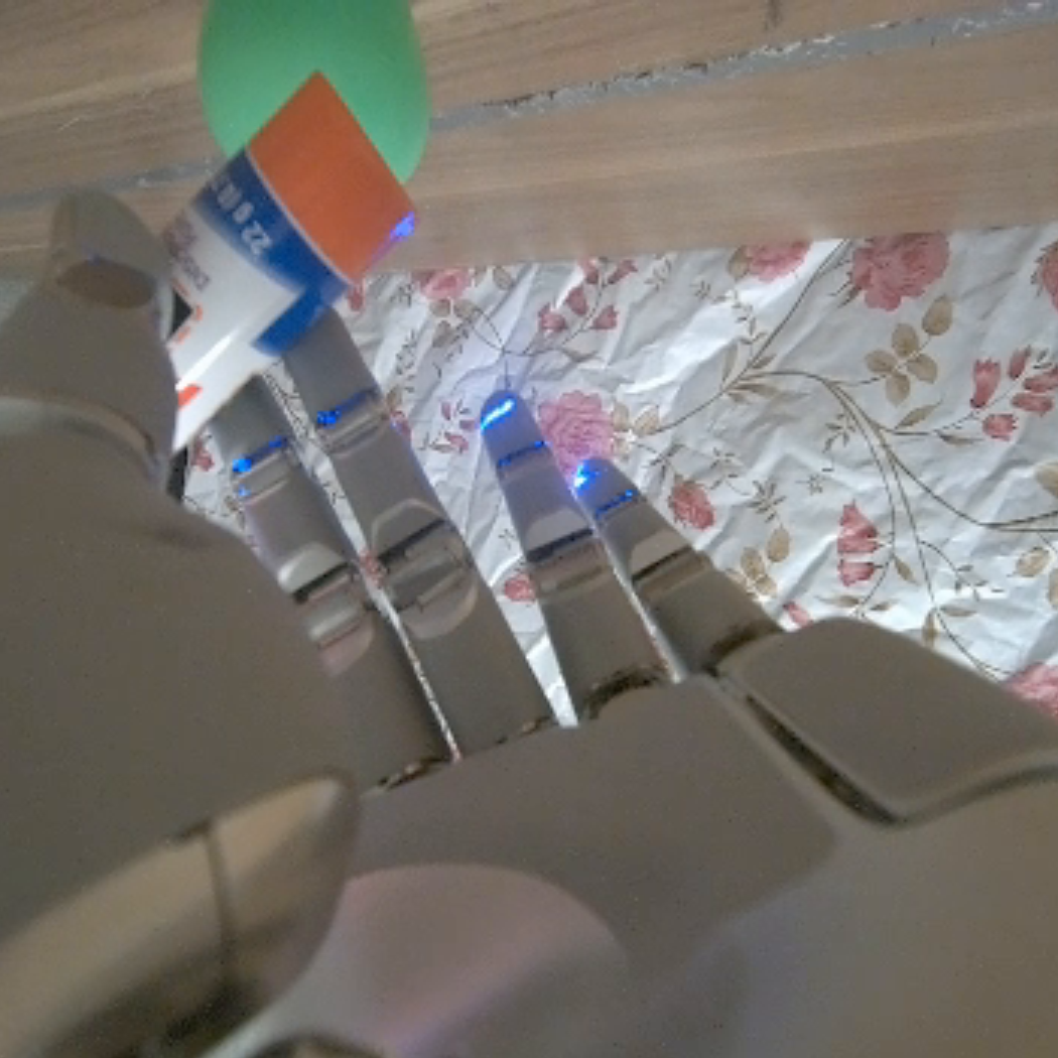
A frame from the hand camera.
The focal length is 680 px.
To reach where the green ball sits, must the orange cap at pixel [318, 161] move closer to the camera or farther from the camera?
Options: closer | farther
farther
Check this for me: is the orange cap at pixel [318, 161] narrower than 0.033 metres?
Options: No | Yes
Yes
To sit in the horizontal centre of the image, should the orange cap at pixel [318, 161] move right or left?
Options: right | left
right
